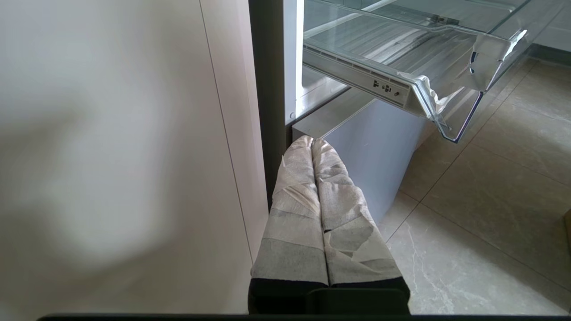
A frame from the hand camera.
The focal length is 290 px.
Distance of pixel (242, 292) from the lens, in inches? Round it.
32

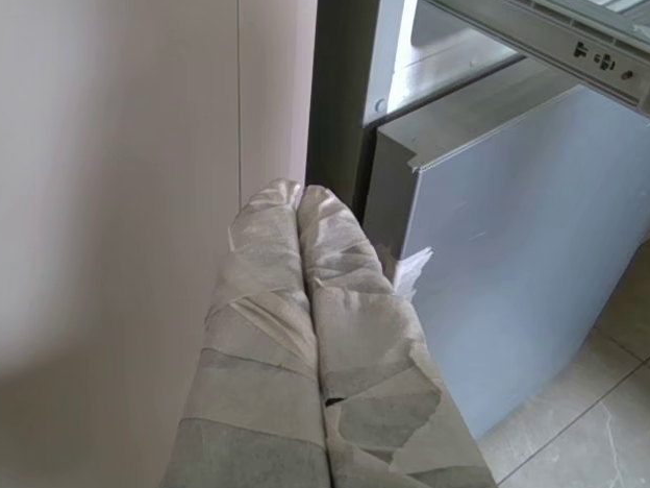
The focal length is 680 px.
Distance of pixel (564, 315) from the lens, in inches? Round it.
43

